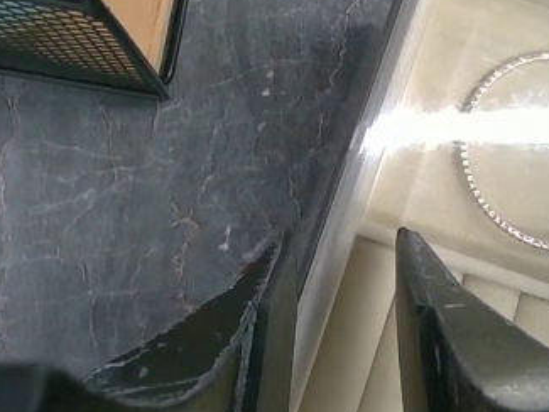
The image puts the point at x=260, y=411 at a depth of 9 cm.
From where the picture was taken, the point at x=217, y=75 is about 26 cm away.
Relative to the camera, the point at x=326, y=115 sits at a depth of 26 cm.
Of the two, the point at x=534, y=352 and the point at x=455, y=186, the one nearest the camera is the point at x=534, y=352.
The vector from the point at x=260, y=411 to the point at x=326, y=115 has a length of 18 cm.
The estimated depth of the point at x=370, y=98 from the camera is 15 cm.
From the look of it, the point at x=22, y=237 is 25 cm from the camera.
